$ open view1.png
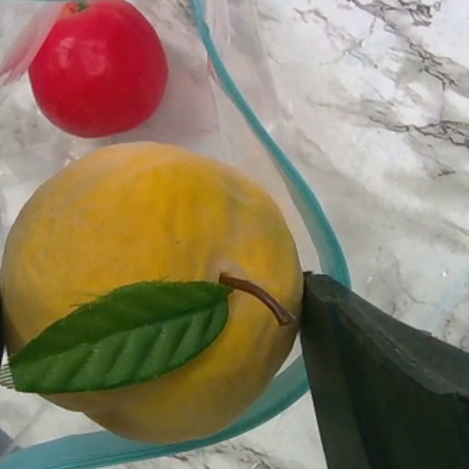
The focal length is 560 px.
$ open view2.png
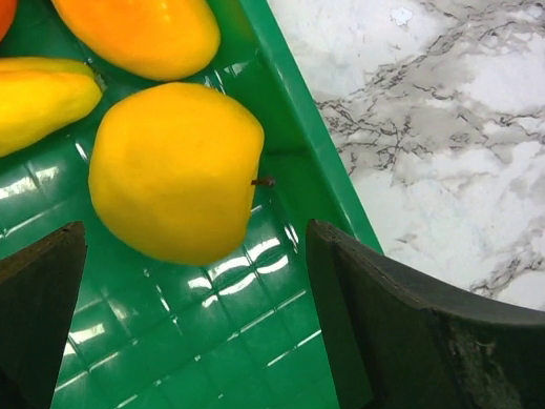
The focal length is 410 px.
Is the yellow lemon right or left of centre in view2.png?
left
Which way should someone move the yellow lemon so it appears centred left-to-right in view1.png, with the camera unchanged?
right
